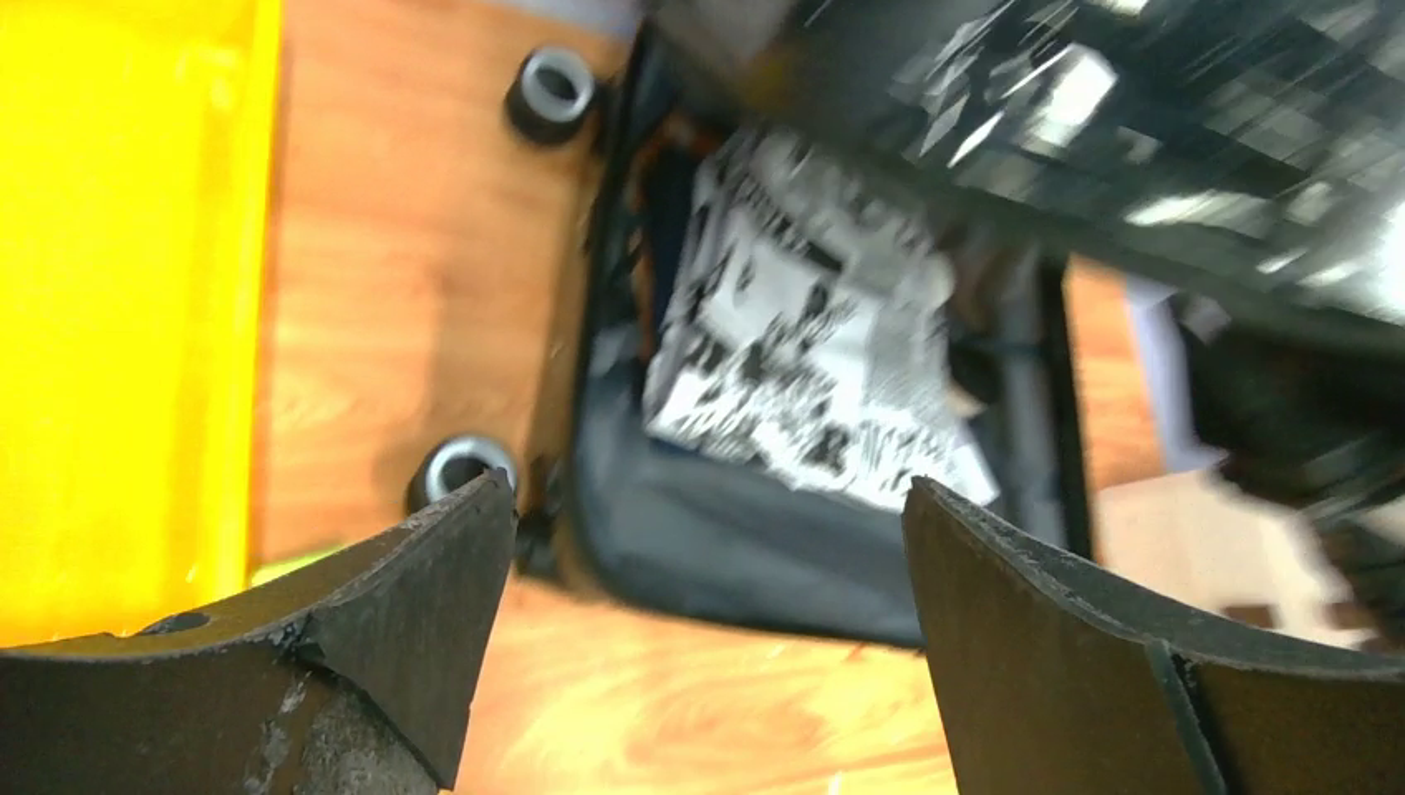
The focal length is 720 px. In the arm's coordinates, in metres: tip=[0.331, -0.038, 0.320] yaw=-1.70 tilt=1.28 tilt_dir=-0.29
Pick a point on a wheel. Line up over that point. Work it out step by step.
Wheel: at (466, 456)
Where the gripper would land: (449, 599)
Gap right in the picture ≈ -0.009 m (measured parallel to the ground, though from here the point appears right of the landing spot)
Gap up in the picture ≈ 0.072 m
Picture right, in the arm's axes = (cos(yaw), sin(yaw)) = (cos(-1.70), sin(-1.70)) = (-0.129, -0.992)
Picture up, in the arm's axes = (-sin(yaw), cos(yaw)) = (0.992, -0.129)
Move = gap right · picture right + gap up · picture up = -0.009 · (-0.129, -0.992) + 0.072 · (0.992, -0.129) = (0.073, 0.000) m
New position = tip + move = (0.331, -0.038) + (0.073, 0.000) = (0.404, -0.038) m
Length of the move = √(0.073² + 0.000²) = 0.073 m
Lined up before the move (within 0.02 m)? 0.073 ≥ 0.02, so no
